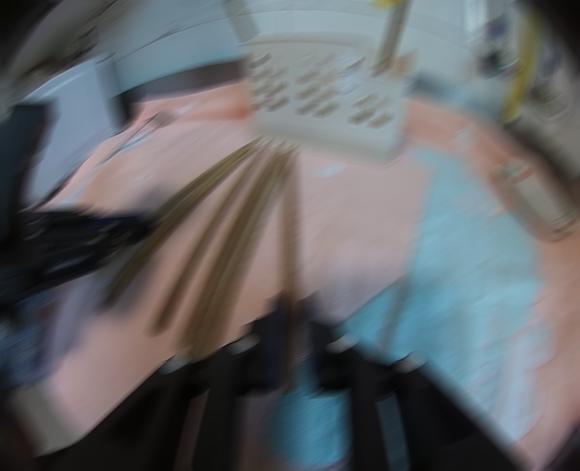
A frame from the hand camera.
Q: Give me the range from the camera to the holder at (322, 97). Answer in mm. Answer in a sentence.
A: The holder at (322, 97) sits about 200 millimetres away.
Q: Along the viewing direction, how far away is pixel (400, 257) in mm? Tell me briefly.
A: About 148 millimetres from the camera.
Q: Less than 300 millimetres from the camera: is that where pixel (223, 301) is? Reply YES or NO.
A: YES
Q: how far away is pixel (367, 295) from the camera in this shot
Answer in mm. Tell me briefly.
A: Close to 130 millimetres.
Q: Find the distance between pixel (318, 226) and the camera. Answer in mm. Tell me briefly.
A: 169 millimetres.
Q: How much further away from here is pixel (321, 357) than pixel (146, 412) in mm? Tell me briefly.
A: 28 millimetres, approximately.
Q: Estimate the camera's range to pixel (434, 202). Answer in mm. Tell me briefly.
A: Close to 191 millimetres.
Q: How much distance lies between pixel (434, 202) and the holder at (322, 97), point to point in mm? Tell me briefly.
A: ~162 millimetres
